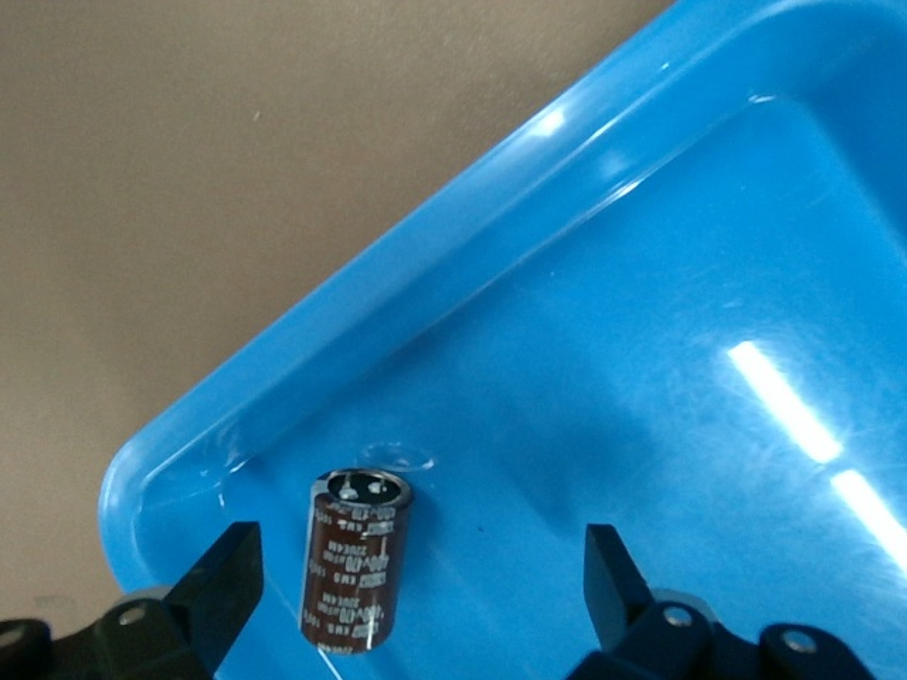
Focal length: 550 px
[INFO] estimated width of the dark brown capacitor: 0.027 m
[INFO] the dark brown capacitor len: 0.052 m
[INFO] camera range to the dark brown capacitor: 0.152 m
